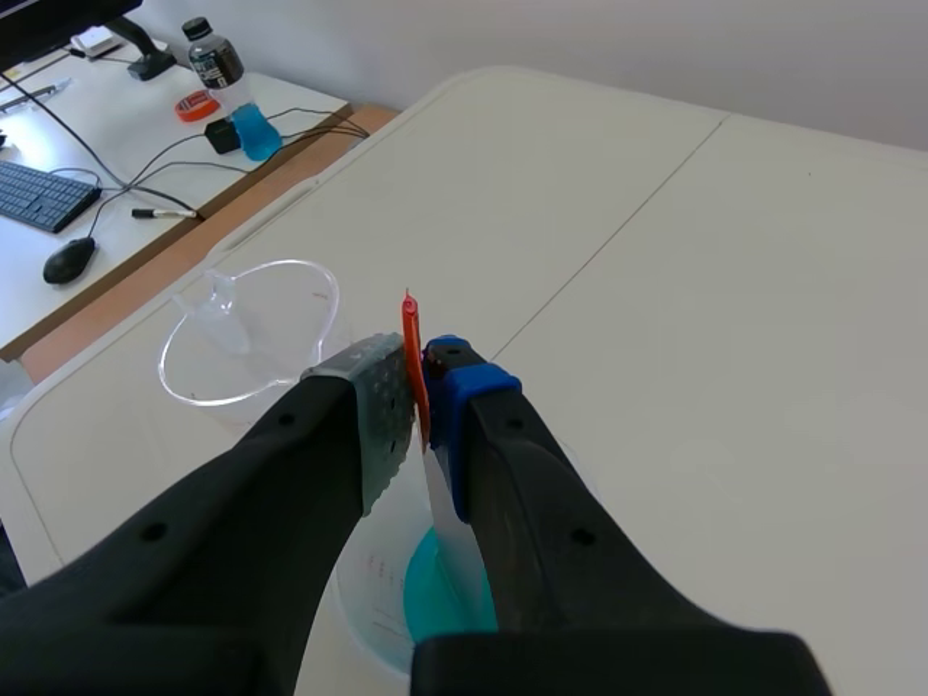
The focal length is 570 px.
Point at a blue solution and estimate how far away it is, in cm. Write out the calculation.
Position in the image: (258, 137)
Edge pixels: (240, 143), (267, 121)
Apparent size = √((267 − 240)² + (143 − 121)²) = 35 px
Real size ≈ 6.0 cm
Depth = focal length × real size / apparent size = 570 × 6.0 / 35 = 97.7 cm
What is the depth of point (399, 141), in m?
0.51
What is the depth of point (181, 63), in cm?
144.0
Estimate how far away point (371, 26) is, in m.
0.88
